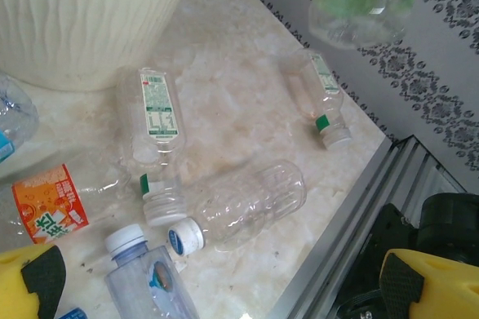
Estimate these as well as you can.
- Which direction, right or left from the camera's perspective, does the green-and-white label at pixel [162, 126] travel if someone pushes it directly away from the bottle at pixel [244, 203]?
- Left.
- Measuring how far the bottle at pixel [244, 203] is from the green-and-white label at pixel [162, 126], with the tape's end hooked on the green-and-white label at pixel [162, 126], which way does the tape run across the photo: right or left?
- Right.
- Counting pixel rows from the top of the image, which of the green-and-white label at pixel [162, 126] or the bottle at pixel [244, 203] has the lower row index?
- The green-and-white label.
